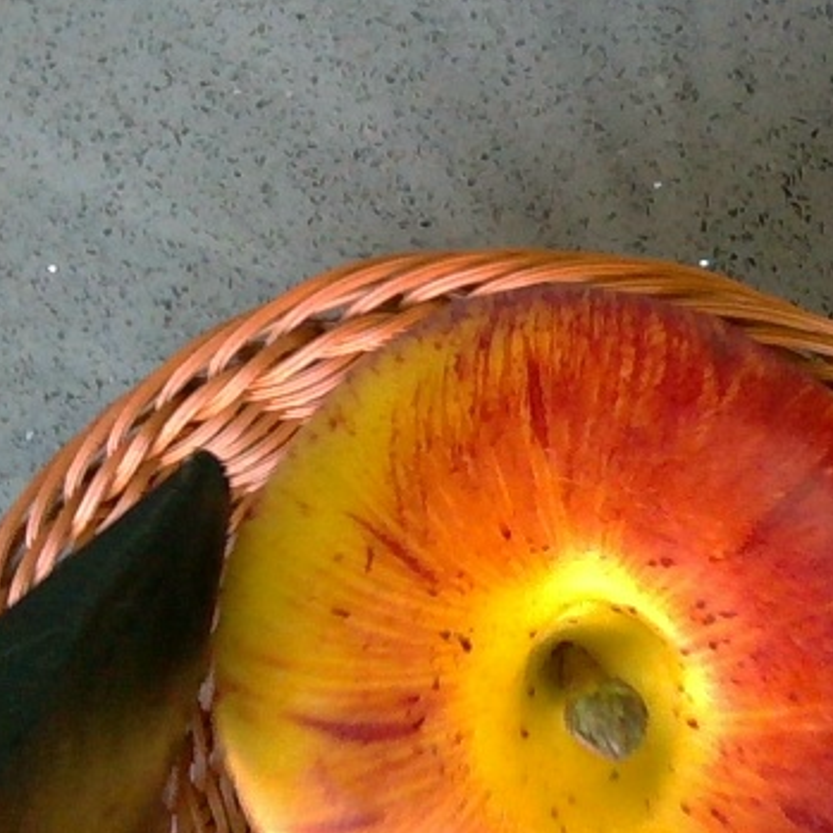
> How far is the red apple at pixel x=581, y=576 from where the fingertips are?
0.9 inches
